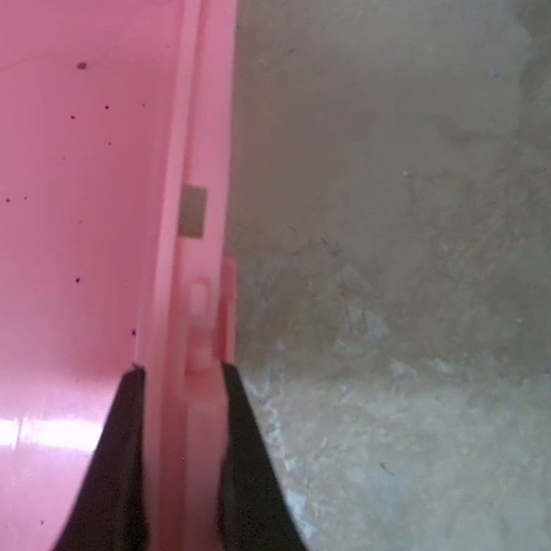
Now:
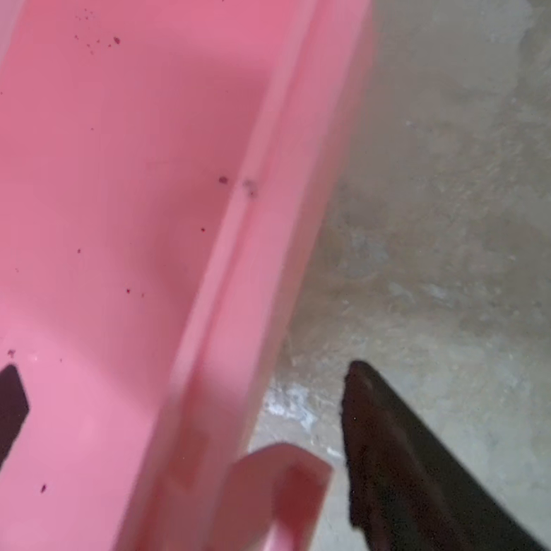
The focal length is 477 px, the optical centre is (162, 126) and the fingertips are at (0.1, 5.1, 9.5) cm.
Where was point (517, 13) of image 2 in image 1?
[516, 43]
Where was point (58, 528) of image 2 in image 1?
out of view
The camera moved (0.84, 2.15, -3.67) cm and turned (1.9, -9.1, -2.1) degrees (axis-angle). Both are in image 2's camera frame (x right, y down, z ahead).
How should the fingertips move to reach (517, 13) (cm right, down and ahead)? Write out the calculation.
Same point in image 1: (516, 43)
Lens distortion: small
Without the rotation = (516, 43) rotated by (-1.9, 9.1, 2.1) degrees = (651, 64)
Shift in x = 651 - 517 = 134 px
Pixels from centre = 651 - 162 = 489 px
Depth = (focal length × move right - pixels from centre × move ahead) / shift = (477 × 0.84 - 489 × (-3.67)) / 134 = (400.68 - (-1794.63)) / 134 = 2195.31 / 134 = 16.4 cm
Right of the camera ≈ 12.3 cm
Down from the camera ≈ -3.6 cm
From the fingertips = (right, down, depth) - fingertips = (12.3, -3.6, 16.4) - (0.1, 5.1, 9.5) = (12.2, -8.7, 6.9) cm
Between the fingers? no
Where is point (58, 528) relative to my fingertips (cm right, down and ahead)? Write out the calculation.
Same point in image 1: out of view, so can't triangulate
Estimated depth ≈ 16.8 cm
Right of the camera ≈ -3.7 cm
Down from the camera ≈ 13.2 cm
From the fingertips = (right, down, depth) - fingertips = (-3.7, 13.2, 16.8) - (0.1, 5.1, 9.5) = (-3.8, 8.1, 7.3) cm
Between the fingers? no
